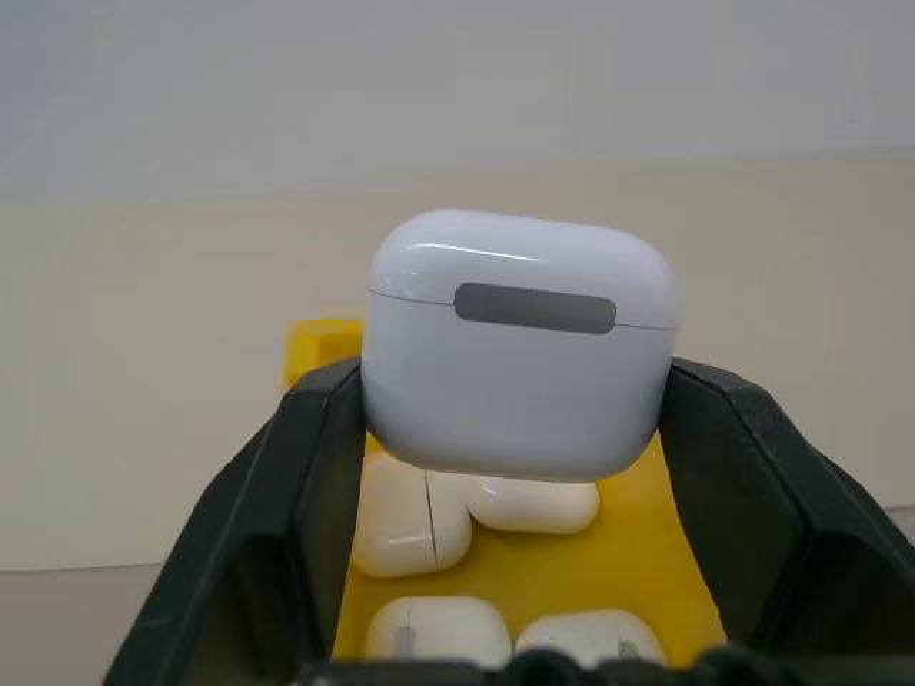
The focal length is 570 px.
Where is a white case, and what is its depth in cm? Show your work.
Position in the image: (519, 342)
Opposite edges: (366, 331), (667, 363)
Size in the image = √((667 − 366)² + (363 − 331)²) = 303 px
True size ≈ 4.7 cm
Depth = focal length × true size ÷ size in the image = 570 × 4.7 ÷ 303 = 8.8 cm
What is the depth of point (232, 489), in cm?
6.5
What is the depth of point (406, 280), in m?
0.083
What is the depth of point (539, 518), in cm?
19.3
